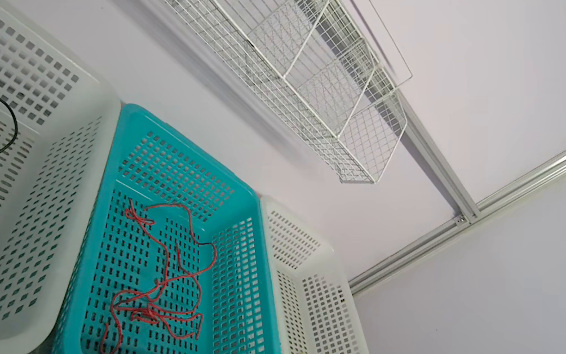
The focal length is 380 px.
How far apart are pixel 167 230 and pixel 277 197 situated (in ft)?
0.800

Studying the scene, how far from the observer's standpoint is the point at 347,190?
0.800 meters

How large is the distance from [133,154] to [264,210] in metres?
0.222

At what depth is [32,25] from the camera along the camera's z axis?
468 millimetres

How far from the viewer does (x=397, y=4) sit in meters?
0.552

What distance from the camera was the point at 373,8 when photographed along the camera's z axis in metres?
0.551

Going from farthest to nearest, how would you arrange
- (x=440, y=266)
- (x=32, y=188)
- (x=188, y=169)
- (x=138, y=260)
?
(x=440, y=266), (x=188, y=169), (x=138, y=260), (x=32, y=188)

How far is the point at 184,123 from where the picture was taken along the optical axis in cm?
64.6

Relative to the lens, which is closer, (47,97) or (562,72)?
(47,97)

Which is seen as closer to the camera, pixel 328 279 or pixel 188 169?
pixel 188 169

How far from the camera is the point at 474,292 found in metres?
0.811

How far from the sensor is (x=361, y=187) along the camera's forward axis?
80.0 cm

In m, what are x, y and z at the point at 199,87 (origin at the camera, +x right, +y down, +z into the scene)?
(-0.126, -0.128, 0.612)

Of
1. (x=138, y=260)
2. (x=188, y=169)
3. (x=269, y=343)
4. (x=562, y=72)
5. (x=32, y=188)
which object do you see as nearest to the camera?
(x=32, y=188)

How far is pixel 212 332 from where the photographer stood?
546mm

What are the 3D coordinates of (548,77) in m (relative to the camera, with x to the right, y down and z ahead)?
(0.487, -0.169, 0.665)

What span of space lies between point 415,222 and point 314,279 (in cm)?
28.6

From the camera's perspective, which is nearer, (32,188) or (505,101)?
(32,188)

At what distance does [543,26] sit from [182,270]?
0.682 meters

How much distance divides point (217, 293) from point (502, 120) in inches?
23.96

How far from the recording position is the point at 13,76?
480 mm

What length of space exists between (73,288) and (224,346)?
0.253m

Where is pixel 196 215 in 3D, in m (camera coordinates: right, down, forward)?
(-0.143, 0.063, 0.655)
